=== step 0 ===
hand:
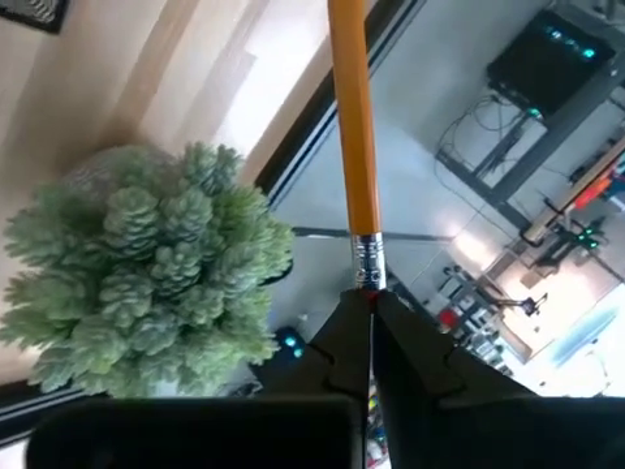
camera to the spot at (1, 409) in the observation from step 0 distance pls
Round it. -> About 1 ft from the camera.
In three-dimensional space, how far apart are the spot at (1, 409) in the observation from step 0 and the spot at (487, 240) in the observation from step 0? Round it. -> They're about 12 ft apart.
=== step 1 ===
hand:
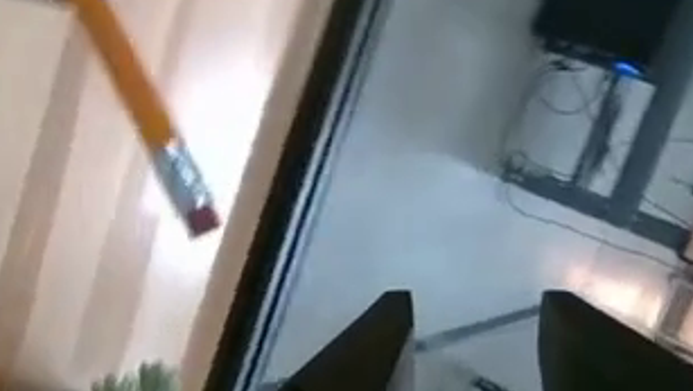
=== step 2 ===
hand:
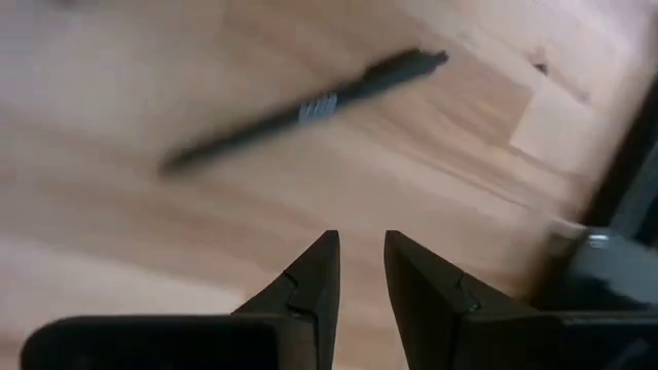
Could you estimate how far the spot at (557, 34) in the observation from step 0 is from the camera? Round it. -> Close to 7 ft.
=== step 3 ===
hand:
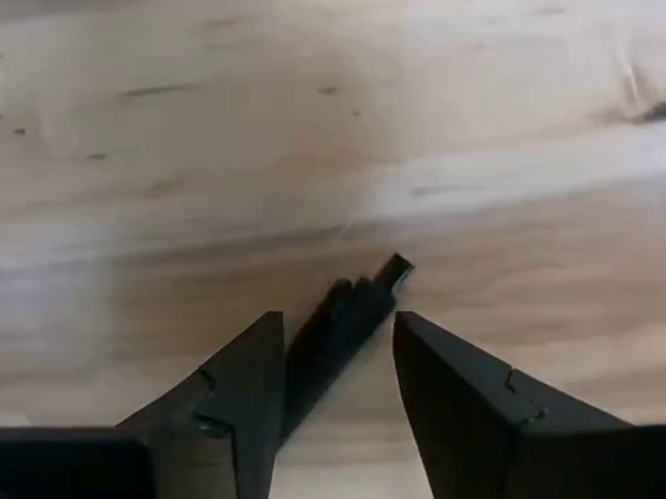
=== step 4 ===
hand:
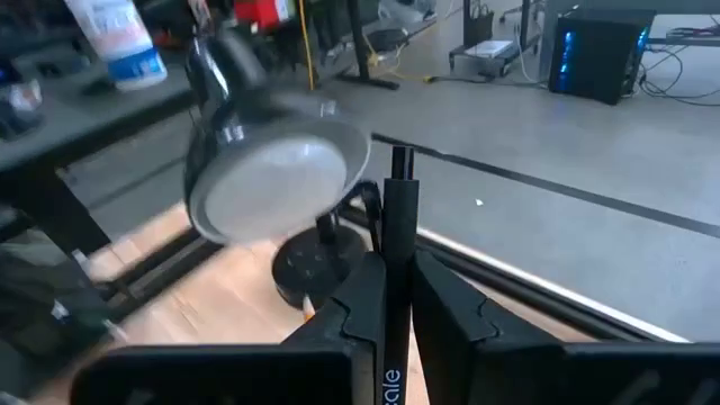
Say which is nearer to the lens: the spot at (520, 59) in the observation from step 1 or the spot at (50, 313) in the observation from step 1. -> It looks like the spot at (50, 313) in the observation from step 1 is nearer.
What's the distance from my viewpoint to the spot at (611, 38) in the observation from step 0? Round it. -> Around 7 ft.
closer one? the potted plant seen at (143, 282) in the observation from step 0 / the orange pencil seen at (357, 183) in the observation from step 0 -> The orange pencil, I think.
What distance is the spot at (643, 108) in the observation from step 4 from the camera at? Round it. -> Looks like 7 ft.
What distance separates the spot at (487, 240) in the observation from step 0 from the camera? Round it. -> Close to 11 ft.
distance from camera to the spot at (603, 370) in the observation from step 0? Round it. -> Roughly 11 ft from the viewpoint.
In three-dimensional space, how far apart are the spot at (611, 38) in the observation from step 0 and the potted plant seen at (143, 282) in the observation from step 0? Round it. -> roughly 9 ft
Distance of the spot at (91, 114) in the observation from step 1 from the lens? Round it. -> It's about 1 ft away.
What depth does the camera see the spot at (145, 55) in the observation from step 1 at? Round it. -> I'd say 1 ft.
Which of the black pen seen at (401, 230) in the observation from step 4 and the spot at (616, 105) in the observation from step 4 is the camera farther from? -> The spot at (616, 105) in the observation from step 4 is more distant.
